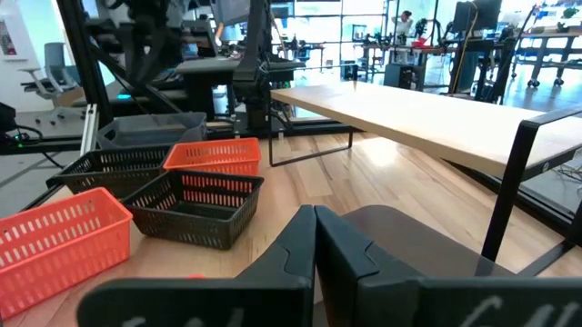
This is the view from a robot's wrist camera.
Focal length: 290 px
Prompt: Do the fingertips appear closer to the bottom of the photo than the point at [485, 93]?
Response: Yes

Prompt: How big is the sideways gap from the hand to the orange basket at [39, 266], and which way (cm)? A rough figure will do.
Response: Left by 25 cm

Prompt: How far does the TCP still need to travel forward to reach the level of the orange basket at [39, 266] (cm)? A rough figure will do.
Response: Roughly 13 cm

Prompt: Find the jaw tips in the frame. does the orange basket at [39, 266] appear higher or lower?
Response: Lower

